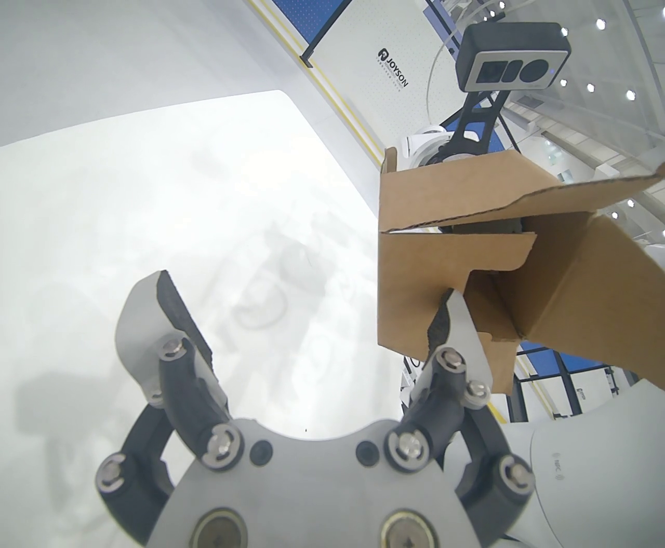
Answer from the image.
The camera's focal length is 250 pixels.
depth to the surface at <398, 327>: 14.1 centimeters
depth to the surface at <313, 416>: 31.3 centimeters
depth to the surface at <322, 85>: 261.3 centimeters
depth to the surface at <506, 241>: 9.7 centimeters
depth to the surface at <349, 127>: 267.0 centimeters
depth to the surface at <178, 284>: 25.3 centimeters
